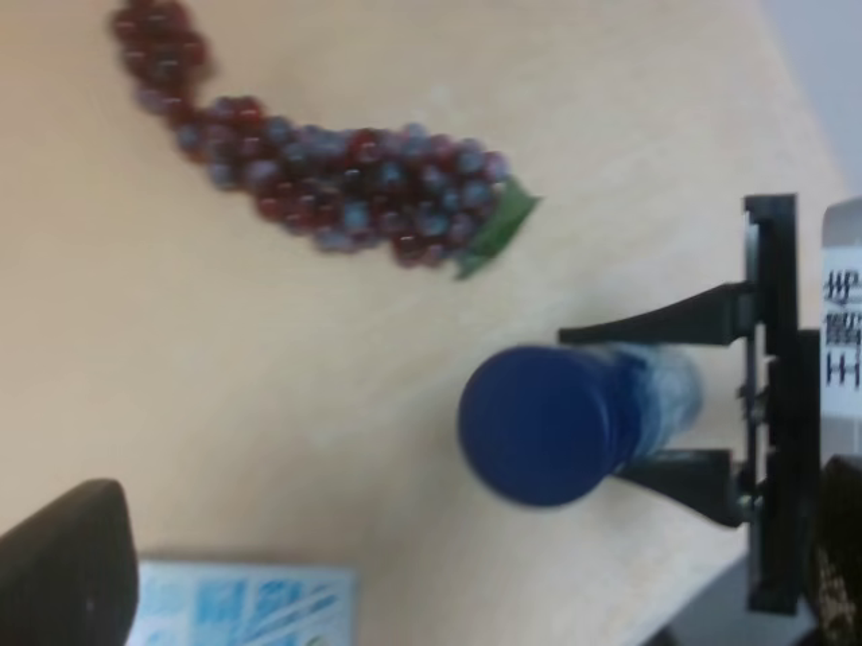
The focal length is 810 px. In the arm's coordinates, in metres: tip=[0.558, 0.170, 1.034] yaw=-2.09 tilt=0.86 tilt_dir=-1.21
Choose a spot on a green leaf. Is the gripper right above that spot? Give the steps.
Green leaf: pixel (499, 232)
Where the gripper would land: (31, 519)
Gap right in the picture: about 0.227 m
Gap up in the picture: about 0.163 m
Picture right, in the arm's axes = (cos(yaw), sin(yaw)) = (cos(-2.09), sin(-2.09)) = (-0.496, -0.868)
Picture up, in the arm's axes = (-sin(yaw), cos(yaw)) = (0.868, -0.496)
Move = gap right * picture right + gap up * picture up = 0.227 * (-0.496, -0.868) + 0.163 * (0.868, -0.496) = (0.029, -0.278) m
Goal = tip + move = (0.558, 0.170) + (0.029, -0.278) = (0.587, -0.108) m
Length of the move = sqrt(0.029^2 + (-0.278)^2) = 0.280 m
Lined up (within 0.02 m)? 0.280 >= 0.02, so no
